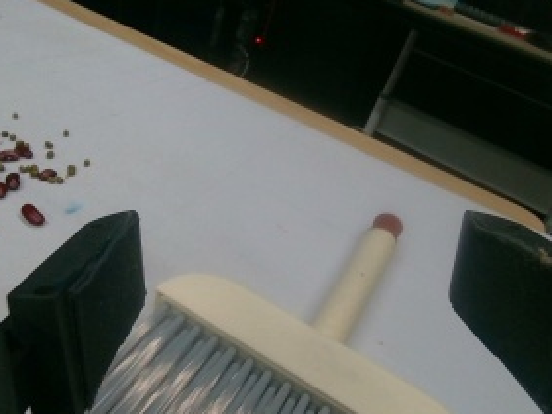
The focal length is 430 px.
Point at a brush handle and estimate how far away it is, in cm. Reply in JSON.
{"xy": [342, 310], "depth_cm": 25.3}
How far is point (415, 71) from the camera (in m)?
1.571
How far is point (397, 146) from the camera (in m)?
1.720
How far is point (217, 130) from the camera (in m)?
0.399
